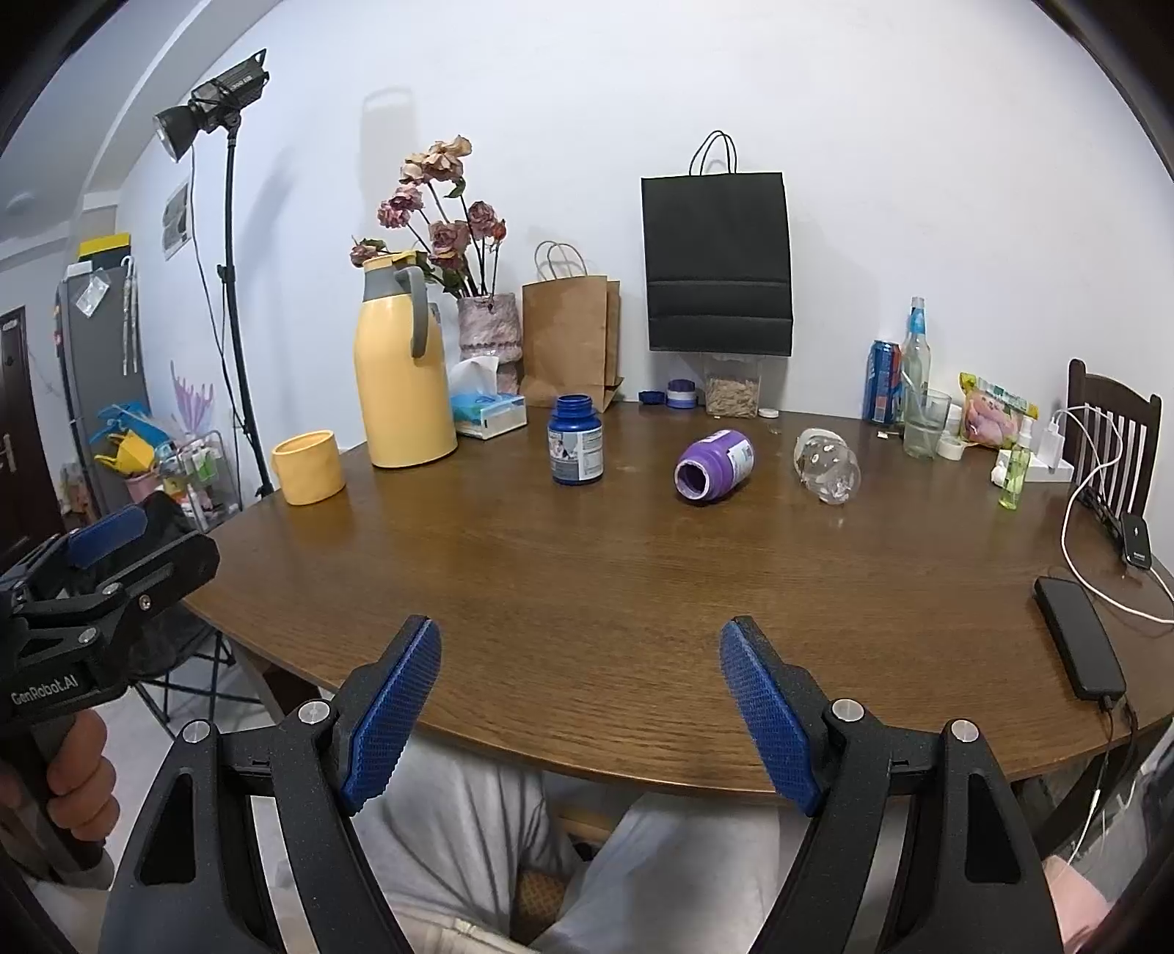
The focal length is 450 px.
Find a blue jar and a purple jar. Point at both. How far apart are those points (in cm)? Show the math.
Blue jar: pixel (577, 428), depth: about 50.0 cm
Purple jar: pixel (719, 461), depth: about 44.3 cm
Offset across the image: about 15.1 cm
Depth offset = 50.0 - 44.3 = 5.7 cm
Straight-line distance = sqrt(offset across the image^2 + depth offset^2) = sqrt(15.1^2 + 5.7^2) = 16.1 cm
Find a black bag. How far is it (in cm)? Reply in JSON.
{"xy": [715, 233], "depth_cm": 62.5}
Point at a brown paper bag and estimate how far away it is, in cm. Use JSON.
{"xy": [569, 316], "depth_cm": 81.9}
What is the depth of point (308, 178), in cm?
89.6
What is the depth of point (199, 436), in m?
1.50
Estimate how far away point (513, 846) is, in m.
0.32
